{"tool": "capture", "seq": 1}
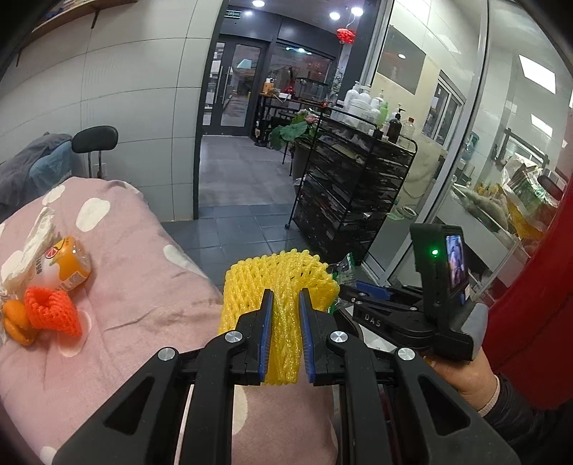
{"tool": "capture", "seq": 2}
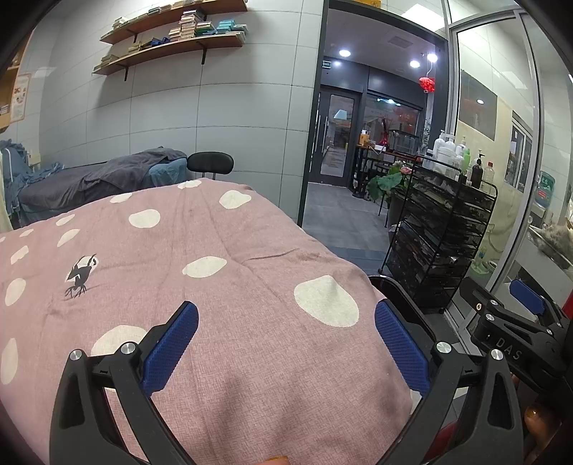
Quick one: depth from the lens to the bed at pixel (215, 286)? 0.8ft
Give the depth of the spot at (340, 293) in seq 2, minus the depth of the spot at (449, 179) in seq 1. -2.1ft
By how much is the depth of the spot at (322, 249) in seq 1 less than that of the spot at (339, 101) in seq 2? 8.0ft
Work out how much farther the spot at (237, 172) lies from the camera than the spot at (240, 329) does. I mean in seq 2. 4.0ft
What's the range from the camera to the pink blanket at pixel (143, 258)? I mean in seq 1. 0.7ft
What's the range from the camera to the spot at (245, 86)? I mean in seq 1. 11.3ft
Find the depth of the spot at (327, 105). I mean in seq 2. 12.5ft
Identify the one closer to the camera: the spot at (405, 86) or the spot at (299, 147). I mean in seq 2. the spot at (299, 147)
